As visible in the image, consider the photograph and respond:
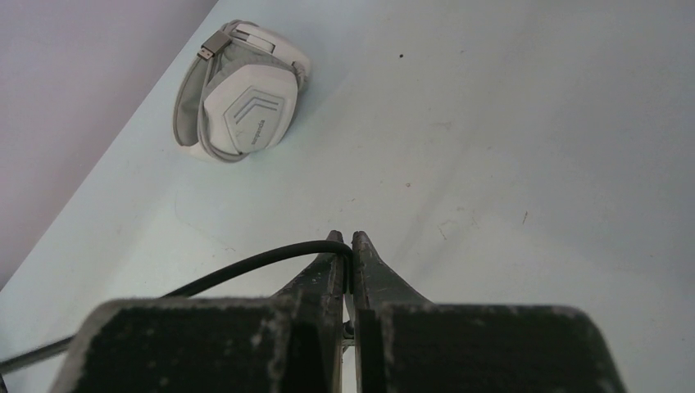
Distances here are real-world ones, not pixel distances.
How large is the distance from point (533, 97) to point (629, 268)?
164 millimetres

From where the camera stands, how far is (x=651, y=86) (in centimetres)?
28.4

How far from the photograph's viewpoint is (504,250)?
0.915 ft

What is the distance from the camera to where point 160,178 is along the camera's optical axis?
499 mm

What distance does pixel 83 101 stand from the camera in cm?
60.7

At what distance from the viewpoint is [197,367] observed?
3.1 cm

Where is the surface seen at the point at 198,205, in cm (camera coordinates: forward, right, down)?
(44.3, -19.1, 1.1)

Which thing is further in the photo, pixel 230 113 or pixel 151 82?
pixel 151 82

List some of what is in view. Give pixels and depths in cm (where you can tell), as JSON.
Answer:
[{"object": "earcup", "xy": [250, 110], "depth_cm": 36.3}, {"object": "lead", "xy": [238, 267]}]

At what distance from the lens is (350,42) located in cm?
45.4

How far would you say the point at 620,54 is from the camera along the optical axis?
1.001 feet

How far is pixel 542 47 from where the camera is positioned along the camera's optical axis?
338mm

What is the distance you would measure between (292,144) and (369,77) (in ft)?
0.392

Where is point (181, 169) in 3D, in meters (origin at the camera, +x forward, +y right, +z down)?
(0.488, -0.234, -0.038)

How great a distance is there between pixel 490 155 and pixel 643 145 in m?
0.111

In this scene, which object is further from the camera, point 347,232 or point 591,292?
point 347,232

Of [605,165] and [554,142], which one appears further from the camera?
[554,142]

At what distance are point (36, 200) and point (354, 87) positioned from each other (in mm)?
598
